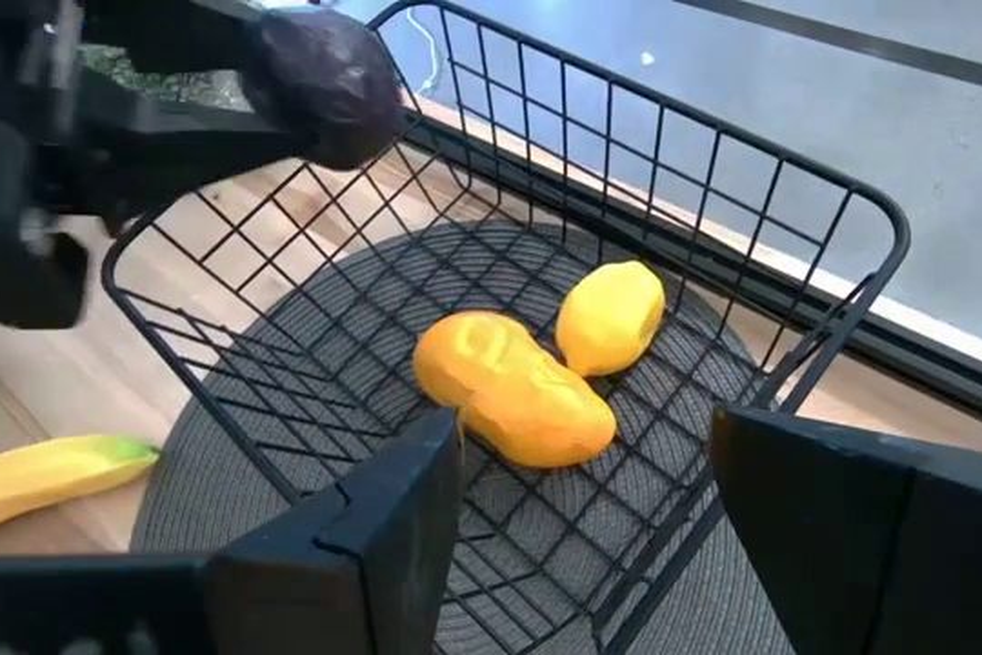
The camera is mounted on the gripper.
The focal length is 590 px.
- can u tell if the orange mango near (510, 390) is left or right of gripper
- Left
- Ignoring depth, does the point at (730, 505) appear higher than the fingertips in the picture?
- No
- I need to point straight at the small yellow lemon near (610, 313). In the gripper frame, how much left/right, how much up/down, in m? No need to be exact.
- 0.03 m right, then 0.05 m down
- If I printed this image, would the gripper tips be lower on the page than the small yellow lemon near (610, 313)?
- Yes
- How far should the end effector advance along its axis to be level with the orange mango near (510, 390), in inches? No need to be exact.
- 7 in
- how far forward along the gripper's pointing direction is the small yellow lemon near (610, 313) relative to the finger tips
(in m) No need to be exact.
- 0.20 m
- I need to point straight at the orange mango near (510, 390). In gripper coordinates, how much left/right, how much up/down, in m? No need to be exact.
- 0.02 m left, then 0.08 m down
